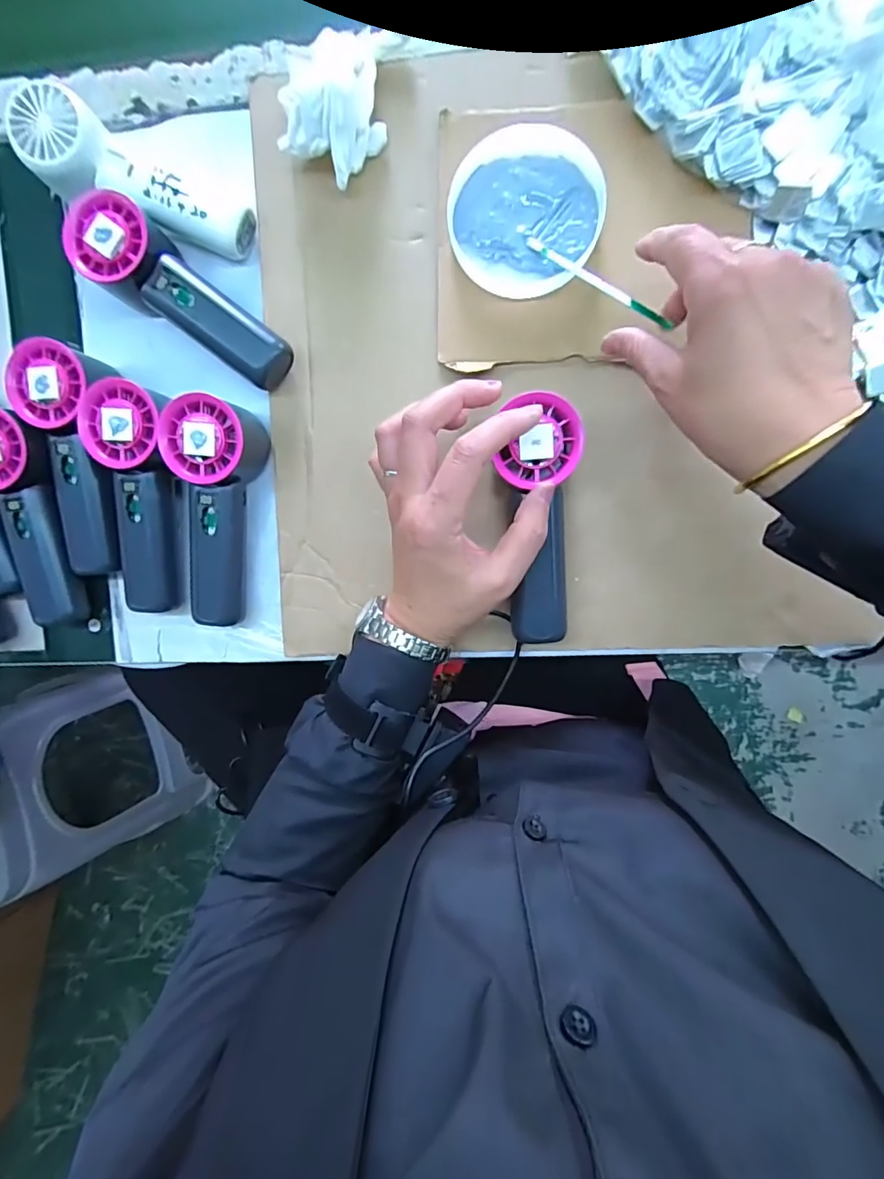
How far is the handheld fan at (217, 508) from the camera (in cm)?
35.6
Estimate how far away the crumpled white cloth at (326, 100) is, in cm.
33.3
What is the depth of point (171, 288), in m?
0.325
